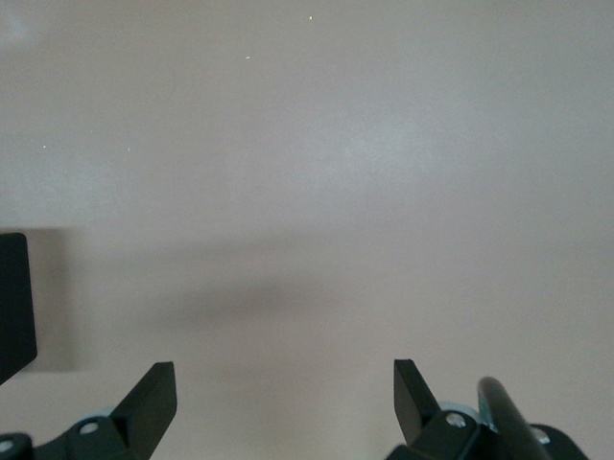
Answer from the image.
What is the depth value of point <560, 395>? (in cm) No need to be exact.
63 centimetres

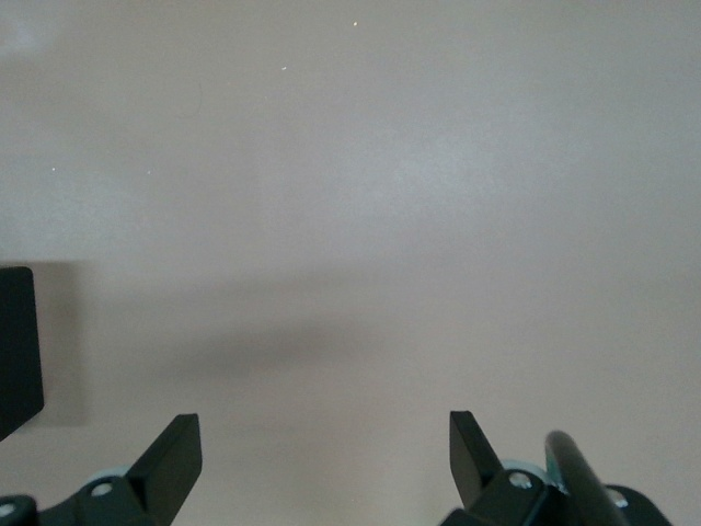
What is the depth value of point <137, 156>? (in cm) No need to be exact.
59 centimetres

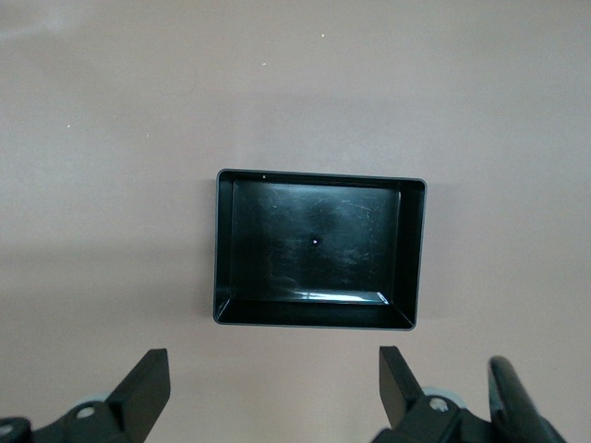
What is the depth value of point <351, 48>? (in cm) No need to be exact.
62 centimetres

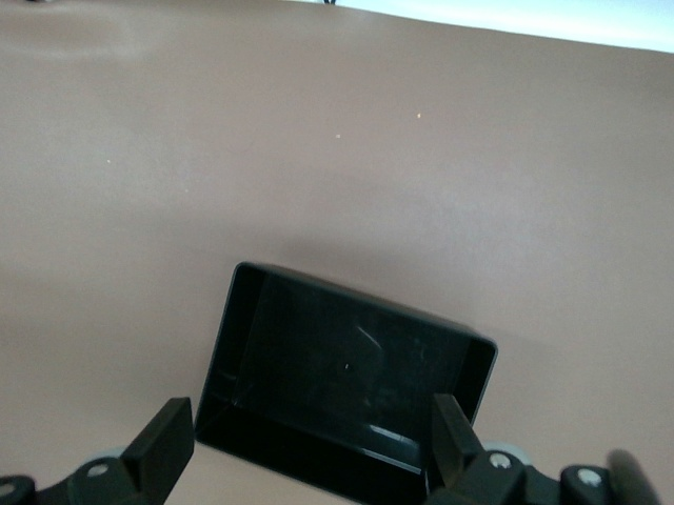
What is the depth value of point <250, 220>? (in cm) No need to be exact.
59 centimetres

